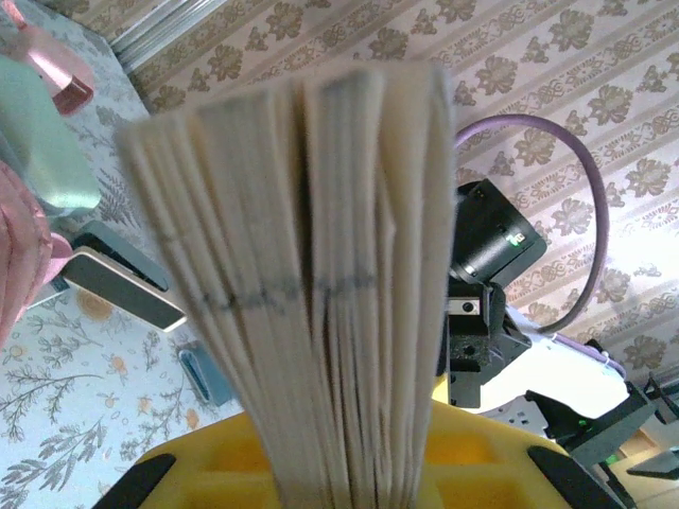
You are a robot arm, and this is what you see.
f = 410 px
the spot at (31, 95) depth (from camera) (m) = 0.412
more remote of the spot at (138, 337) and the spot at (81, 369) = spot at (138, 337)
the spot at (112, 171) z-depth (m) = 0.555
